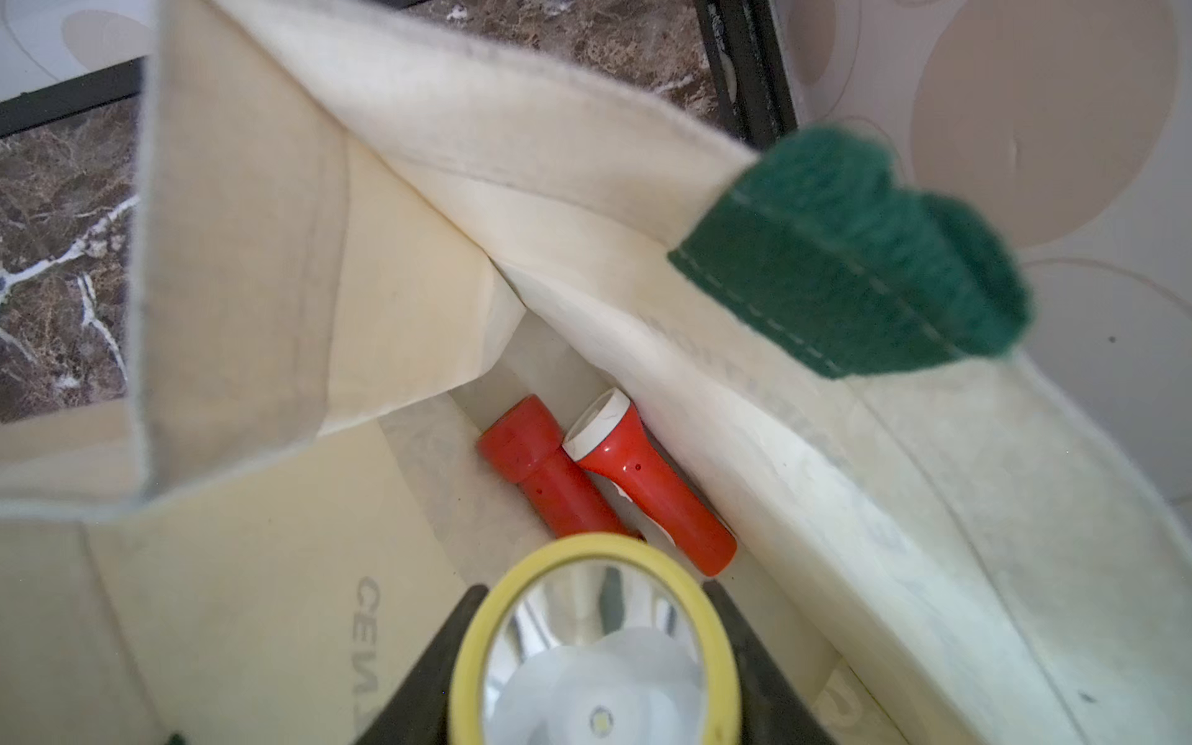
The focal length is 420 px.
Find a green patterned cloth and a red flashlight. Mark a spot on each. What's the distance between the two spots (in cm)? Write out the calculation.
Green patterned cloth: at (866, 270), depth ~ 5.4 cm
Red flashlight: at (606, 443), depth ~ 23.7 cm
Gap across the image ~ 5.8 cm
Depth gap = 23.7 - 5.4 = 18.3 cm
Total distance = sqrt(gap across the image**2 + depth gap**2) = sqrt(5.8**2 + 18.3**2) = 19.2 cm
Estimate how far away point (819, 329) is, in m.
0.069
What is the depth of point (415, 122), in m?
0.061
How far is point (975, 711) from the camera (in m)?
0.132
